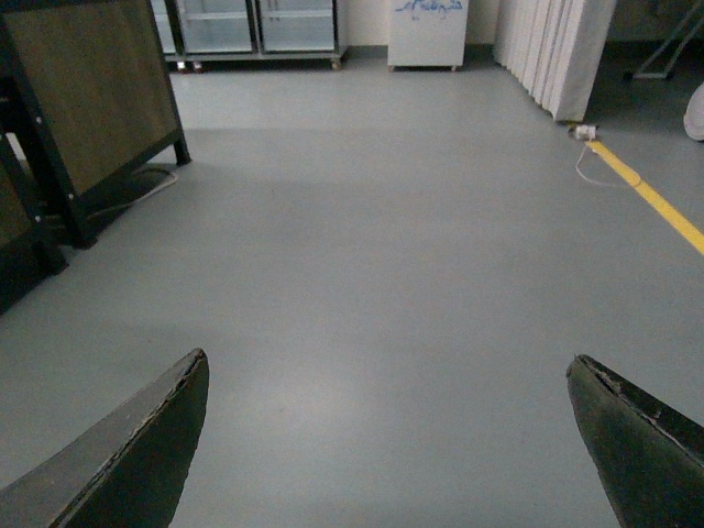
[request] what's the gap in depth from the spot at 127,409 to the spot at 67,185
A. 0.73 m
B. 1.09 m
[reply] B
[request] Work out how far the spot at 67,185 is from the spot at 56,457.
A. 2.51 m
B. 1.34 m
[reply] B
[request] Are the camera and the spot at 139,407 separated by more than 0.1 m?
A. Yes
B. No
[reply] B
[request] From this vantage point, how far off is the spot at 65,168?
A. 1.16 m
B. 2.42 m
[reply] A
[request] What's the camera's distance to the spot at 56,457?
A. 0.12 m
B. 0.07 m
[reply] B
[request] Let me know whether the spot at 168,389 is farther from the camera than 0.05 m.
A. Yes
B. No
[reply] A
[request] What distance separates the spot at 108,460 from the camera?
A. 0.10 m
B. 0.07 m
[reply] B
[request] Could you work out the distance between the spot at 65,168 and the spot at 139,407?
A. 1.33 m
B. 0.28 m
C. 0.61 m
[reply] A
